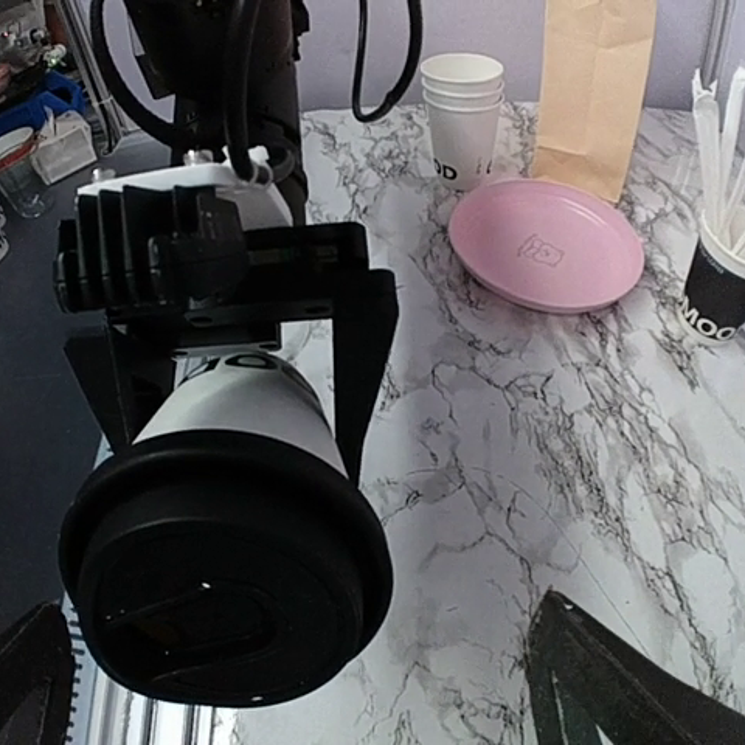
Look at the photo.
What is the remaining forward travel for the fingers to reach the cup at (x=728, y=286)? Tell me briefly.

264 millimeters.

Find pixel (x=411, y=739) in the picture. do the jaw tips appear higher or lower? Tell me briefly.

In the picture, the jaw tips appear higher than pixel (x=411, y=739).

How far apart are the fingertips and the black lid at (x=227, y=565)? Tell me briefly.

Roughly 25 millimeters.

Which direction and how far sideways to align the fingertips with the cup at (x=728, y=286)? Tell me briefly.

Estimate: 350 millimeters right.

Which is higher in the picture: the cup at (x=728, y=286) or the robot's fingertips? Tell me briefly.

The cup at (x=728, y=286) is higher in the picture.

